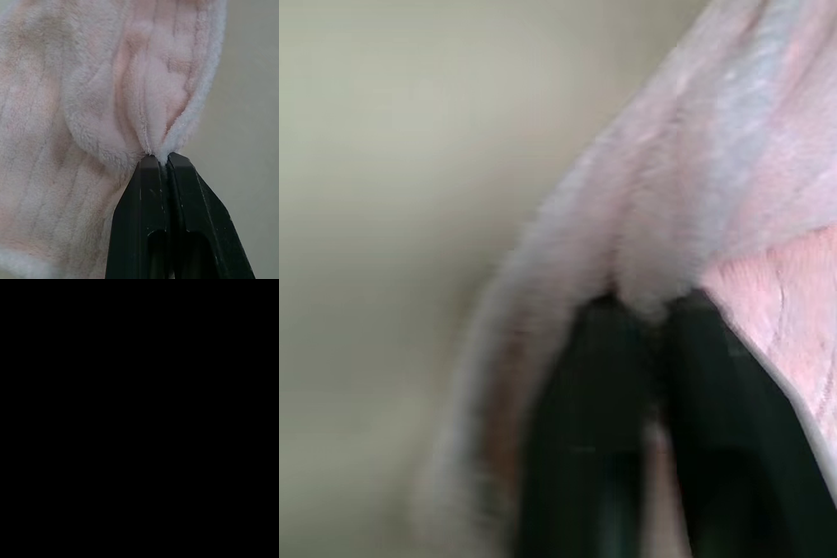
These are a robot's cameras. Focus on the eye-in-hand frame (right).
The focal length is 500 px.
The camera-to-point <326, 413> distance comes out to 7.5 centimeters.
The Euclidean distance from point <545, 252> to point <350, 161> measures 3.3 centimeters.
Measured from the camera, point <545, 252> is 8.6 centimeters away.
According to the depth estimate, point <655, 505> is 6.9 centimeters from the camera.
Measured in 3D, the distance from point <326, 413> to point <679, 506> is 5.2 centimeters.
